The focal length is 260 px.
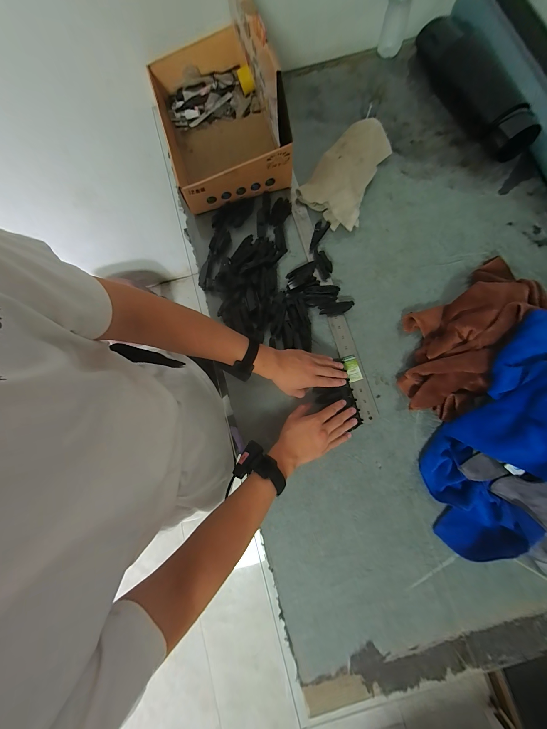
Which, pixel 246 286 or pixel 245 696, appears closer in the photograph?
pixel 246 286

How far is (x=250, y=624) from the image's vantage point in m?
1.279

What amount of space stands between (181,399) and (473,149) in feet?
3.437

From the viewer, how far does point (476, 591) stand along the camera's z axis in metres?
0.495

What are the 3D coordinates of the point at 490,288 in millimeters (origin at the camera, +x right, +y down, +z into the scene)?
(442, -155, 519)

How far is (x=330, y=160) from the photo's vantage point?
0.660 meters

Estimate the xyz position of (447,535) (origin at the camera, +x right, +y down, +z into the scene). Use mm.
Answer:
(347, 341, 509)

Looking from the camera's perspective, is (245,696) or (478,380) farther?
(245,696)

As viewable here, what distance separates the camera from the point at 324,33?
79.8cm

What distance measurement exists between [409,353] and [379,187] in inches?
18.38

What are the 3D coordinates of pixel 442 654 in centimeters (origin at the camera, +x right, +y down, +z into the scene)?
(32.0, 54.7, 48.1)

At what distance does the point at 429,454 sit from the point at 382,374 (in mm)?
191

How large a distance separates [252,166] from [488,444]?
0.757m

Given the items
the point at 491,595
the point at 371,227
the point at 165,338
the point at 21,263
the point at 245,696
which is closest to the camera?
the point at 21,263

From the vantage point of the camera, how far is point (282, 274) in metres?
0.633

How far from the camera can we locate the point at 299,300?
0.601 m

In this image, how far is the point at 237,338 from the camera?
43.7 centimetres

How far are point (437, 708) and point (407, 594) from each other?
145.8 centimetres

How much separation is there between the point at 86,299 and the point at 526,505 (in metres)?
0.760

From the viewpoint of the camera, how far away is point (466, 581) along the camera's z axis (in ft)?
1.637

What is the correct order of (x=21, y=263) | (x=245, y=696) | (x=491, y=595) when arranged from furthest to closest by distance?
(x=245, y=696)
(x=491, y=595)
(x=21, y=263)

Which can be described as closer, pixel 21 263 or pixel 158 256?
pixel 21 263

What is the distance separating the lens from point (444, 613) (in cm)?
49.3
